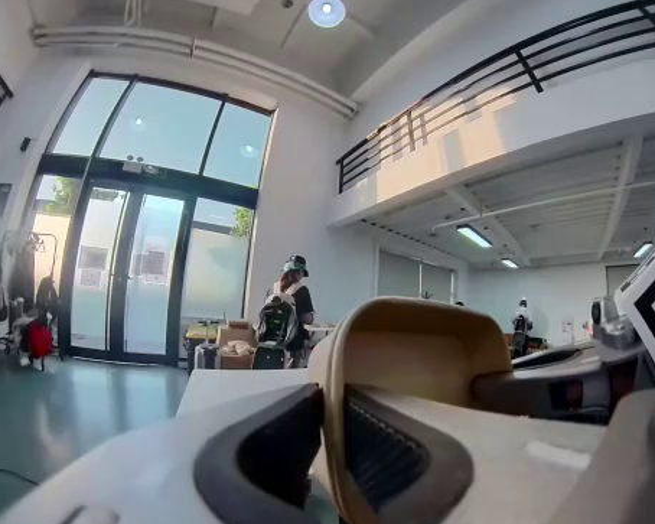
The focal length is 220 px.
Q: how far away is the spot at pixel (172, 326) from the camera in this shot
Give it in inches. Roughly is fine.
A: 95 inches
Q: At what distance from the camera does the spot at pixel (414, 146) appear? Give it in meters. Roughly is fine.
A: 2.36 meters
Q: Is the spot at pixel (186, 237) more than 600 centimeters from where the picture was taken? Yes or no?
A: No
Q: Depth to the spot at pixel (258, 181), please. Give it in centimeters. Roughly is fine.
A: 321 centimeters
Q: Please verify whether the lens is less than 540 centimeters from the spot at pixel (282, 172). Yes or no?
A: Yes
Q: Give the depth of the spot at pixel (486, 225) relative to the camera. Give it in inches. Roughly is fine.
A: 125 inches
